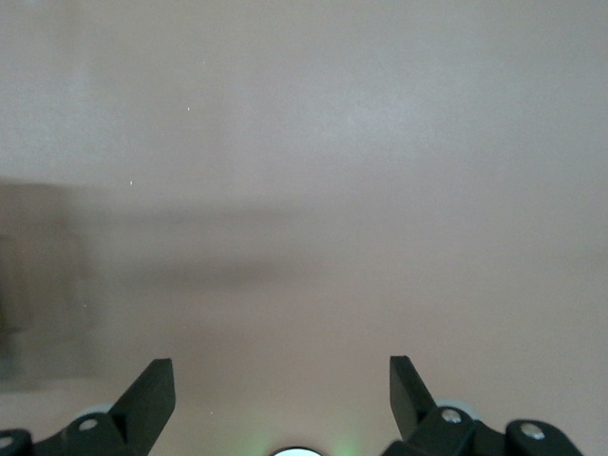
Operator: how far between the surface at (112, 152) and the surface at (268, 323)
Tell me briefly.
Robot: 15.3in or so.
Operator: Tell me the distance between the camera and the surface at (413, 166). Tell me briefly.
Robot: Close to 23.5in.
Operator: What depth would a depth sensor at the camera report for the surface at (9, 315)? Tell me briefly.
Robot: 25.7in.
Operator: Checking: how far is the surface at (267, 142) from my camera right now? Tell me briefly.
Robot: 23.2in or so.
